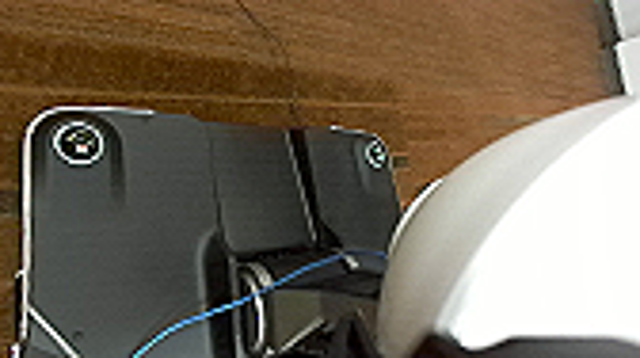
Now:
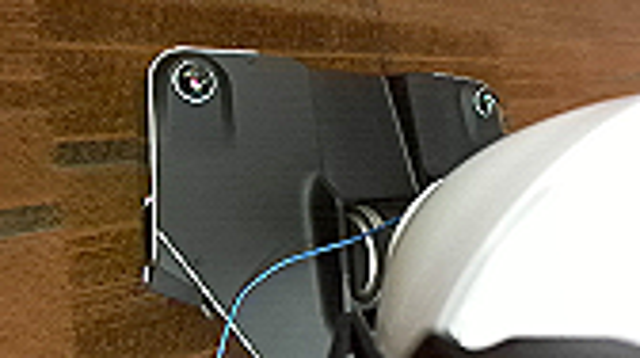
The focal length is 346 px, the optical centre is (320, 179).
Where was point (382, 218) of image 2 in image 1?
[272, 277]
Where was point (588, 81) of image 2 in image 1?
[473, 124]
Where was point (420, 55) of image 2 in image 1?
[328, 100]
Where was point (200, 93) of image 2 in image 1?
[86, 153]
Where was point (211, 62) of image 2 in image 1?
[98, 120]
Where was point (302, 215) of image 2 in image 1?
[196, 274]
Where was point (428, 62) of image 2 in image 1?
[335, 108]
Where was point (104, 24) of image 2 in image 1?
out of view
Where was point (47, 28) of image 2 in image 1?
out of view
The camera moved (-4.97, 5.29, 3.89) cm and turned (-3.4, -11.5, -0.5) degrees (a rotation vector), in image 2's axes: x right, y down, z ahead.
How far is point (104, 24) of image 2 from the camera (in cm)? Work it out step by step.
In image 1: out of view, so can't triangulate
Depth ≈ 67.3 cm
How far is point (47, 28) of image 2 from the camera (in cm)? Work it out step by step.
In image 1: out of view, so can't triangulate
Depth ≈ 63.4 cm
